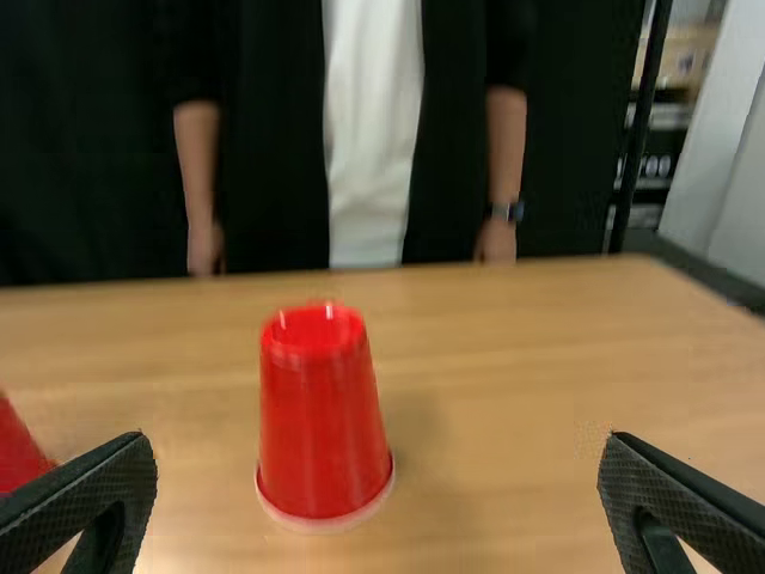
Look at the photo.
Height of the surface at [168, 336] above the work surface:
0 inches
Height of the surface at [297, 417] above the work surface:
3 inches
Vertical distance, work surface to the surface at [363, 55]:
11 inches
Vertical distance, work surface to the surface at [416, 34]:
12 inches
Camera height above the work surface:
10 inches
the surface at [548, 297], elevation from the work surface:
0 inches
